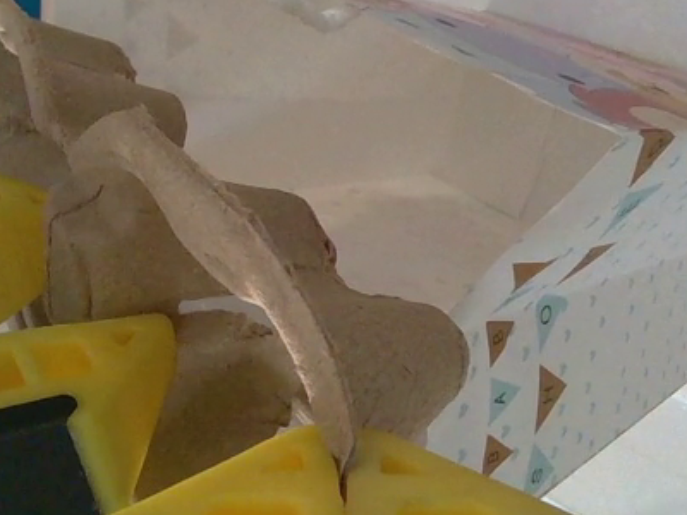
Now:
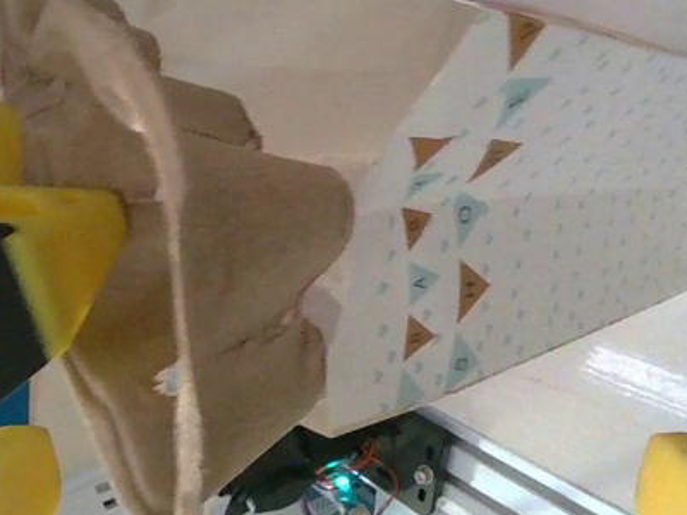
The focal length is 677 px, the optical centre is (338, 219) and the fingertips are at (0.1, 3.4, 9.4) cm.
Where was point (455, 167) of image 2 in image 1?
[550, 278]
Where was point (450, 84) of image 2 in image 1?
[570, 211]
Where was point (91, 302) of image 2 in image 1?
[149, 443]
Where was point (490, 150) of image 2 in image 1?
[586, 256]
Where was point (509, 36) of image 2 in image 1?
[639, 156]
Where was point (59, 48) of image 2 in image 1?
[117, 167]
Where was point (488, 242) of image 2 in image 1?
[566, 339]
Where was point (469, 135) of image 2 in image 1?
[572, 251]
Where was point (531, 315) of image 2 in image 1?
[602, 405]
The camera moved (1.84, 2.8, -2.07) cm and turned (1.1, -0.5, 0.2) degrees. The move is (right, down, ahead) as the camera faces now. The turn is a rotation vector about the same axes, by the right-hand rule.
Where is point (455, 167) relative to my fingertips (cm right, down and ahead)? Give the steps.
Match in image 1: (550, 278)
Lens distortion: small
Without the rotation = (550, 278) rotated by (-1.1, 0.5, -0.2) degrees = (557, 291)
Shift in y = 291 - 167 = 124 px
Pixels from centre = 291 - 219 = 72 px
Depth = (focal length * move down - pixels from centre * move ahead) / shift = (677 * 2.8 - 72 * (-2.07)) / 124 = (1895.6 - (-149.04)) / 124 = 2044.64 / 124 = 16.5 cm
Right of the camera = (x - centre x) * depth / focal length = (455 - 338) * 16.5 / 677 = 2.9 cm
Down from the camera = (y - centre y) * depth / focal length = (167 - 219) * 16.5 / 677 = -1.3 cm
From the fingertips = (right, down, depth) - fingertips = (2.9, -1.3, 16.5) - (0.1, 3.4, 9.4) = (2.8, -4.7, 7.1) cm
Would closing now pinch that exact spot? no
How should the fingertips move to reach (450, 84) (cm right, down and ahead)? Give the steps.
Match in image 1: (570, 211)
Lens distortion: small
Without the rotation = (570, 211) rotated by (-1.1, 0.5, -0.2) degrees = (577, 223)
Shift in y = 223 - 84 = 139 px
Pixels from centre = 223 - 219 = 4 px
Depth = (focal length * move down - pixels from centre * move ahead) / shift = (677 * 2.8 - 4 * (-2.07)) / 139 = (1895.6 - (-8.28)) / 139 = 1903.88 / 139 = 13.7 cm
Right of the camera = (x - centre x) * depth / focal length = (450 - 338) * 13.7 / 677 = 2.3 cm
Down from the camera = (y - centre y) * depth / focal length = (84 - 219) * 13.7 / 677 = -2.7 cm
From the fingertips = (right, down, depth) - fingertips = (2.3, -2.7, 13.7) - (0.1, 3.4, 9.4) = (2.2, -6.1, 4.3) cm
Would closing now pinch that exact spot? no
